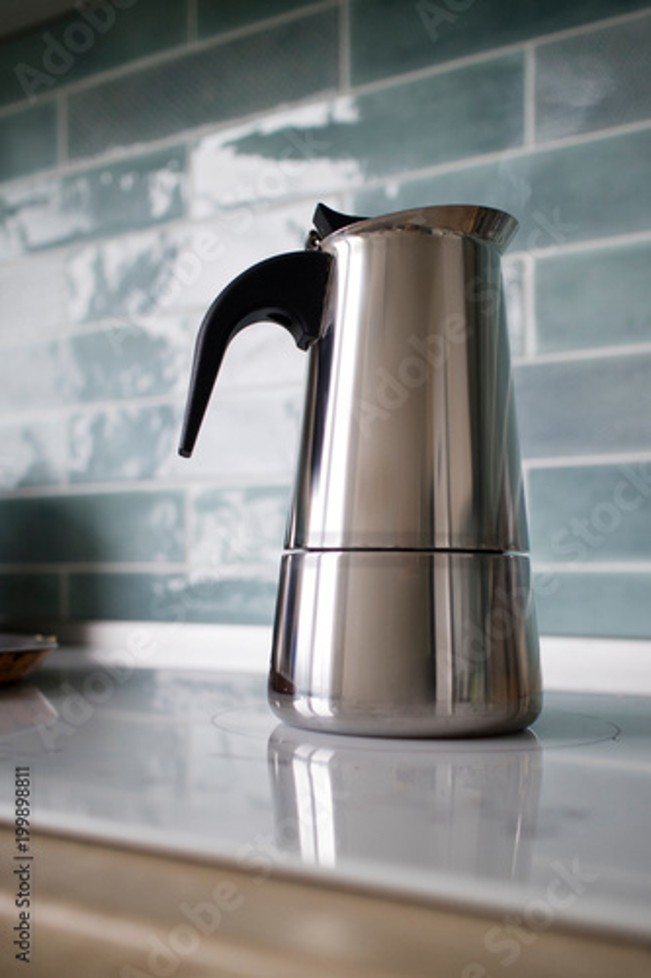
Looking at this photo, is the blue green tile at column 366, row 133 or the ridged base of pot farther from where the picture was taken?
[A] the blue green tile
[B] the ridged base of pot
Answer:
[A]
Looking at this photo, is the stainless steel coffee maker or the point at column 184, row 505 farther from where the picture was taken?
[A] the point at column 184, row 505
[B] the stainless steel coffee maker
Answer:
[A]
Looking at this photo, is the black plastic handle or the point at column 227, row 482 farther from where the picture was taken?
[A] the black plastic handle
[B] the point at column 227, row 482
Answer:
[B]
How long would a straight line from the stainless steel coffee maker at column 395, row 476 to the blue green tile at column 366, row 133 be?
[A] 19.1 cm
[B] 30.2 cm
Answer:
[B]
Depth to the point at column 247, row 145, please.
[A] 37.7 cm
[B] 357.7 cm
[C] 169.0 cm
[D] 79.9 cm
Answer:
[D]
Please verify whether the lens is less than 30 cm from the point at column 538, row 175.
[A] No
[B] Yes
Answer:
[A]
